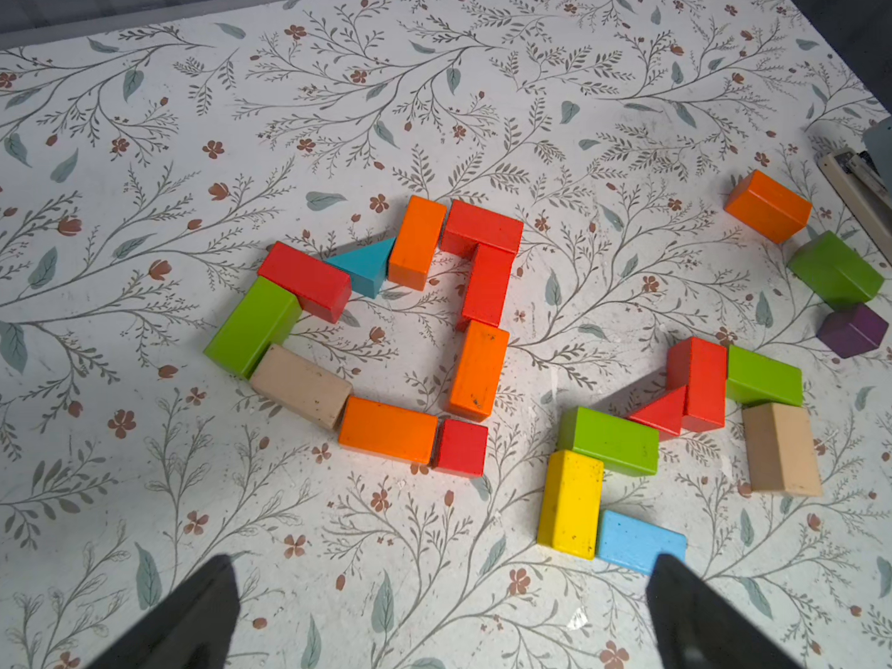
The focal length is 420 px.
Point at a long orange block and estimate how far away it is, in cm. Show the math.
Pixel: (417, 238)
Opposite edges: (403, 285), (428, 200)
Size in pixels = √((428 − 403)² + (285 − 200)²) = 89 px
Actual size ≈ 6.5 cm
Depth = focal length × actual size / size in pixels = 420 × 6.5 / 89 = 30.7 cm
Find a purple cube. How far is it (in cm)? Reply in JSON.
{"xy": [852, 330], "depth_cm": 34.8}
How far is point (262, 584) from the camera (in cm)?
25.6
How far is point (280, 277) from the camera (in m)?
0.292
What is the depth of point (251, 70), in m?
0.381
